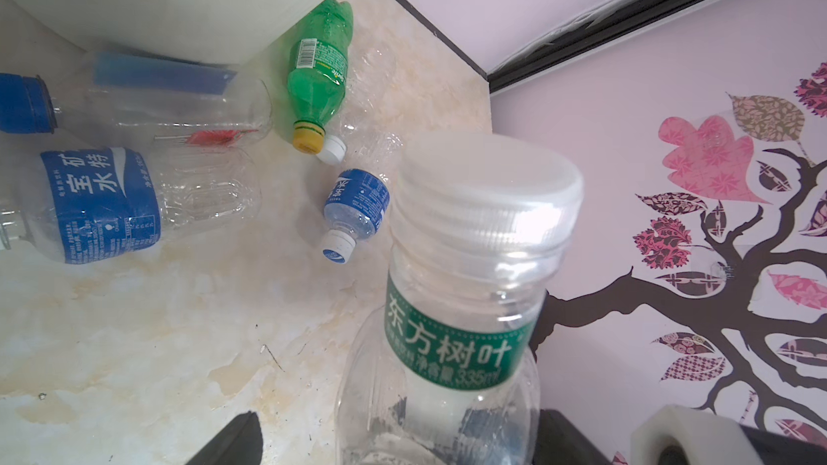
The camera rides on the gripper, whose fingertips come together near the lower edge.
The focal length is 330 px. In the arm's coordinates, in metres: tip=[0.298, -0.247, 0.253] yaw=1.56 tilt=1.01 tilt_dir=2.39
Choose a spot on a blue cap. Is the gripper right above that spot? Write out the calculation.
Blue cap: pixel (19, 104)
Going straight down, the gripper lands at: (158, 362)
Gap right in the picture: about -0.094 m
Gap up in the picture: about 0.141 m
Picture right, in the arm's axes = (cos(yaw), sin(yaw)) = (cos(1.56), sin(1.56)) = (0.011, 1.000)
Picture up, in the arm's axes = (-sin(yaw), cos(yaw)) = (-1.000, 0.011)
Move = gap right * picture right + gap up * picture up = -0.094 * (0.011, 1.000) + 0.141 * (-1.000, 0.011) = (-0.142, -0.092) m
New position = tip + move = (0.298, -0.247) + (-0.142, -0.092) = (0.156, -0.339) m
Length of the move = sqrt((-0.142)^2 + (-0.092)^2) = 0.169 m
Lined up (within 0.02 m)? 0.169 >= 0.02, so no
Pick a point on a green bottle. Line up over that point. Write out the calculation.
Green bottle: pixel (320, 76)
Going straight down, the gripper lands at: (158, 362)
Gap right in the picture: about 0.089 m
Gap up in the picture: about 0.249 m
Picture right, in the arm's axes = (cos(yaw), sin(yaw)) = (cos(1.56), sin(1.56)) = (0.011, 1.000)
Picture up, in the arm's axes = (-sin(yaw), cos(yaw)) = (-1.000, 0.011)
Move = gap right * picture right + gap up * picture up = 0.089 * (0.011, 1.000) + 0.249 * (-1.000, 0.011) = (-0.248, 0.092) m
New position = tip + move = (0.298, -0.247) + (-0.248, 0.092) = (0.050, -0.155) m
Length of the move = sqrt((-0.248)^2 + 0.092^2) = 0.265 m
Lined up before the move (within 0.02 m)? 0.265 >= 0.02, so no
